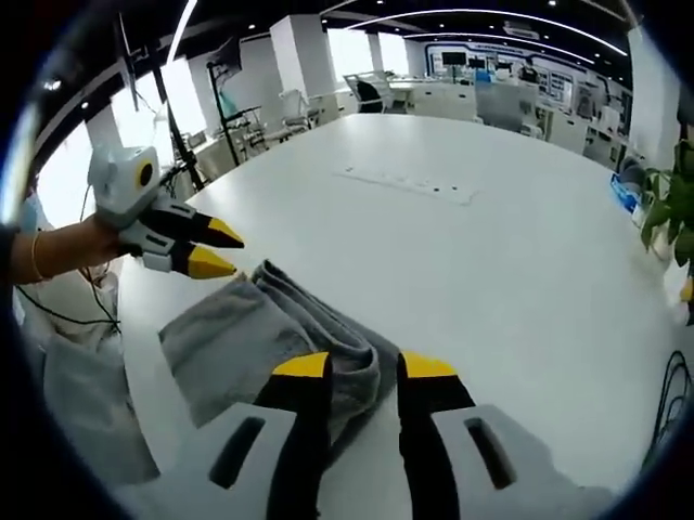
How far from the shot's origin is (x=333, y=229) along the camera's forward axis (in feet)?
1.083

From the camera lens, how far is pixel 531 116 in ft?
4.560

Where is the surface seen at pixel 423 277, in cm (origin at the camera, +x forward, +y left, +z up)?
(24.3, -7.1, -2.6)

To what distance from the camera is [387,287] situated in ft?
0.793

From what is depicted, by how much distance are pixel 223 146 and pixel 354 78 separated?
5.105 ft

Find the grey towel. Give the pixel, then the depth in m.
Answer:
(271, 336), 0.173 m

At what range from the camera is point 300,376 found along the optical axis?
8.2 cm

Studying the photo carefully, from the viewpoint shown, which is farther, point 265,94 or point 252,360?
point 265,94

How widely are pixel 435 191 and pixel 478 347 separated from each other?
27.0 centimetres

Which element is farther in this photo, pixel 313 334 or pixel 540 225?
pixel 540 225

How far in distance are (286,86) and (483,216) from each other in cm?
481.8

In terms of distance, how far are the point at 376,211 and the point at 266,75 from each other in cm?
515.1

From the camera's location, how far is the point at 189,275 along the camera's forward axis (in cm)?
17.5

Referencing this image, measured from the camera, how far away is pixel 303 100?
8.805ft

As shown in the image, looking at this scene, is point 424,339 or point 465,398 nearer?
point 465,398

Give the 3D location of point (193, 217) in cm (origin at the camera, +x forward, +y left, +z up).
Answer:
(20.5, 18.3, 4.0)

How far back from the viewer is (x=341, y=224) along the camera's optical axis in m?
0.334

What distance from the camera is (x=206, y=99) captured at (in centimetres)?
298.6
